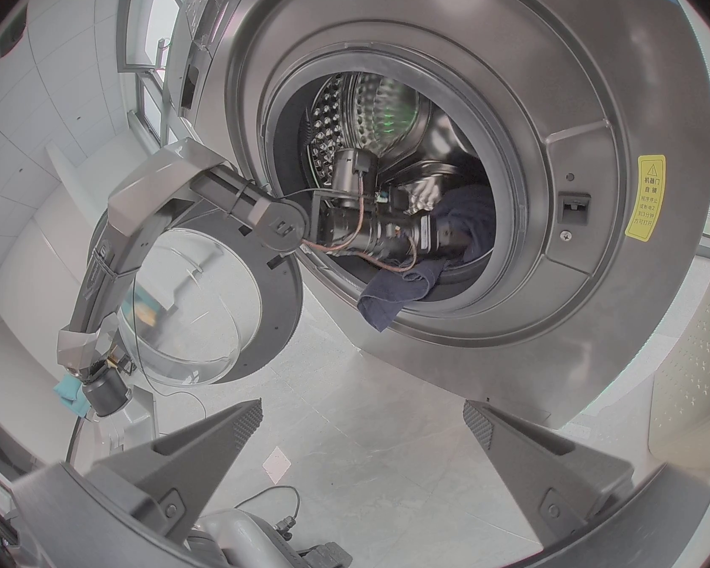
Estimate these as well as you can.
(1) distance camera the surface at [513, 119]
In metres, please. Reply in plain English.
Solution: I'd estimate 0.091 meters.
(2) What is the distance between the camera and the surface at [276, 348] in metres? Reply in plain English.
Solution: 0.458 meters or so.
(3) which is deeper the surface at [239, 154] or the surface at [250, 396]
Reply in plain English.
Solution: Farther: the surface at [250, 396]
(4) From where this photo was taken, how far away is the surface at [383, 403] in metres? Reply in plain English.
Solution: 0.524 meters.
